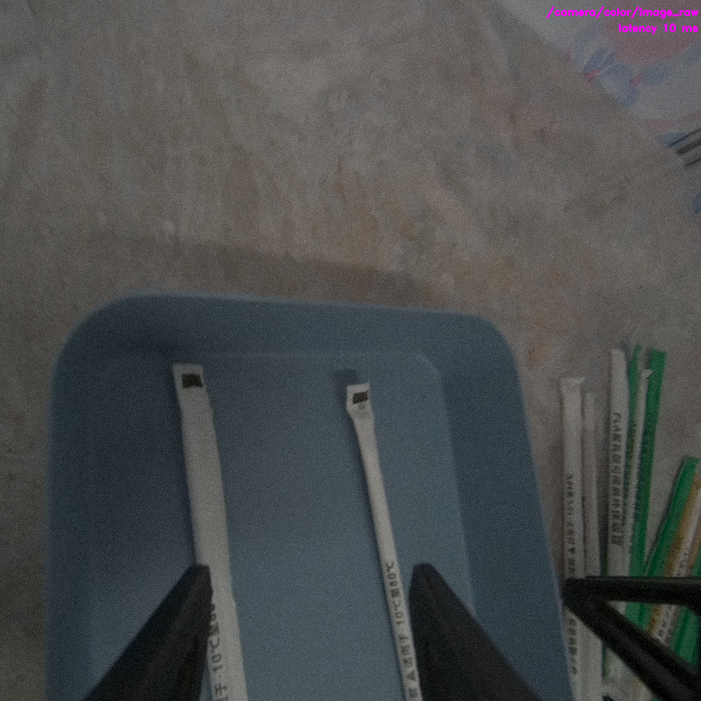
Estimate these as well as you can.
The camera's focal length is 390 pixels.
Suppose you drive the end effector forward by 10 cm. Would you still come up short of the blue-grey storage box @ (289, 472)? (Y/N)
N.
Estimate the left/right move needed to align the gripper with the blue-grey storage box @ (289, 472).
Left: 1.0 cm.
